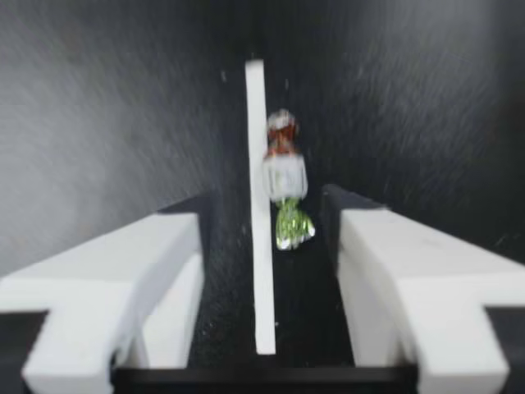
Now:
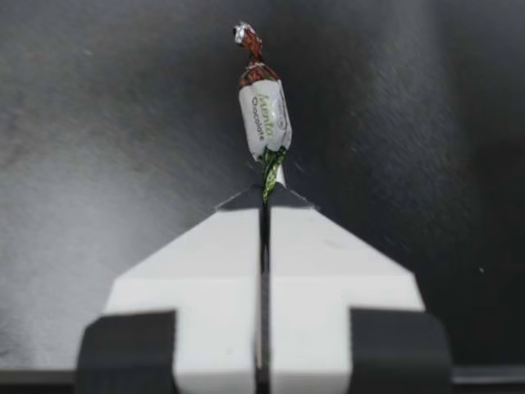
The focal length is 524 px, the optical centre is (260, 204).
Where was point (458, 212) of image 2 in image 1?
[480, 173]
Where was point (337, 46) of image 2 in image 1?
out of view
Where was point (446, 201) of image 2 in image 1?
[468, 157]
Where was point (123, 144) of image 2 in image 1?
[55, 21]
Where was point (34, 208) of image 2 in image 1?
out of view
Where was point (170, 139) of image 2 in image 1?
[120, 24]
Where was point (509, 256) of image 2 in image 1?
out of view
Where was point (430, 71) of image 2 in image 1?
out of view
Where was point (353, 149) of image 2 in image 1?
[362, 74]
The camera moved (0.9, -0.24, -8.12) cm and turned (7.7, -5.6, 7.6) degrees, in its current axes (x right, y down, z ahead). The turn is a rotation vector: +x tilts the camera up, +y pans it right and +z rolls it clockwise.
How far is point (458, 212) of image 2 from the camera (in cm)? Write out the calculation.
In image 1: (480, 173)
Lens distortion: small
With the camera's turn undone = (480, 173) rotated by (-7.7, 5.6, -7.6) degrees = (541, 210)
Shift in x = 541 − 458 = 83 px
Pixels from centre = 541 − 260 = 281 px
Depth = (focal length × move right − pixels from centre × move ahead) / shift = (524 × 0.9 − 281 × (-8.12)) / 83 = (471.6 − (-2281.72)) / 83 = 2753.32 / 83 = 33.2 cm
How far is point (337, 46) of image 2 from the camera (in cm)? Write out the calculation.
In image 1: out of view, so can't triangulate
Estimated depth ≈ 36.9 cm
